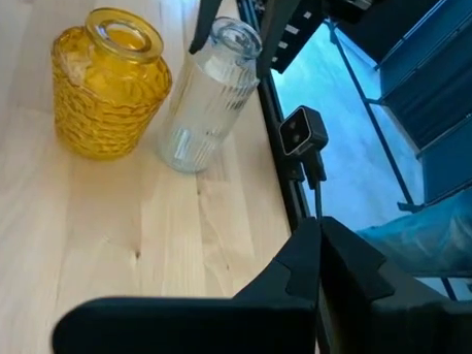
What would the amber vase at pixel (111, 73) measure tip to tip? I need it in inches. Round it. Use a full sentence.
Answer:
A ruler laid along the amber vase at pixel (111, 73) would read about 4 inches.
